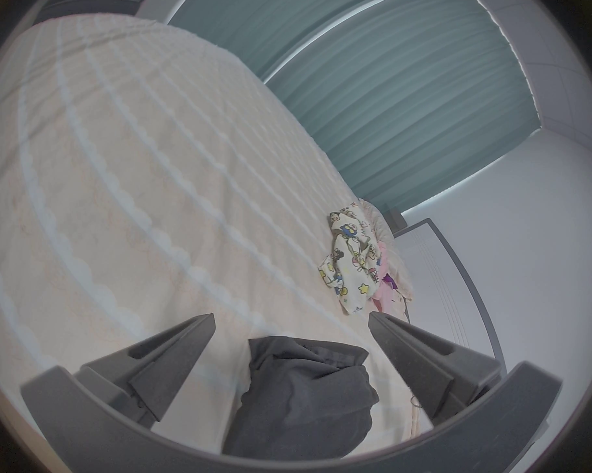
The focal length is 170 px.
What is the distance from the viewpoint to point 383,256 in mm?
512

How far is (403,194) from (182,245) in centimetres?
182.8

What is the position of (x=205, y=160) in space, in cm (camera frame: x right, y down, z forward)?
(-13.9, -11.8, 22.6)

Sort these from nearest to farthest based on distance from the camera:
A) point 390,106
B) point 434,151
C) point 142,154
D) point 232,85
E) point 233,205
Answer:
point 142,154, point 233,205, point 232,85, point 390,106, point 434,151

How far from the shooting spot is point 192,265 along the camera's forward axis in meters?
0.155

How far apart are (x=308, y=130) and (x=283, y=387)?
161.7 cm

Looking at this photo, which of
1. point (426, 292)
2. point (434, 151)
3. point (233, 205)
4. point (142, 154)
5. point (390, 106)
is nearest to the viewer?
point (142, 154)

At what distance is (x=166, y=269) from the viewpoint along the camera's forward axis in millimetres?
133

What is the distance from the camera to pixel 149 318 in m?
0.103

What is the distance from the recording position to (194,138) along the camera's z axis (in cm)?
22.3

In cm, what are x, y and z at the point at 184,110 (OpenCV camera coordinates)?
(-20.3, -23.2, 22.6)

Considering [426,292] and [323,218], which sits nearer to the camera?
[323,218]

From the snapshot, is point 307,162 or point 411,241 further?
point 411,241

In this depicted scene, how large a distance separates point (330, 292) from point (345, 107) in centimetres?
146.6

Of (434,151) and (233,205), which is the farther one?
(434,151)

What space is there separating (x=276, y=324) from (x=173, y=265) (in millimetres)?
145

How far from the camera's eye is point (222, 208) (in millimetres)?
218

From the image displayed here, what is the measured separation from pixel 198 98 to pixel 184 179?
0.852ft

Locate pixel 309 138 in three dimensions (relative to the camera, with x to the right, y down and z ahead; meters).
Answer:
(0.086, -0.613, 0.956)

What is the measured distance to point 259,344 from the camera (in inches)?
6.36

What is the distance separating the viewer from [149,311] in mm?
105

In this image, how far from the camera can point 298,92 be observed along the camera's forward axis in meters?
1.139

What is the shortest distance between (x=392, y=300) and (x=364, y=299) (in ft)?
2.025
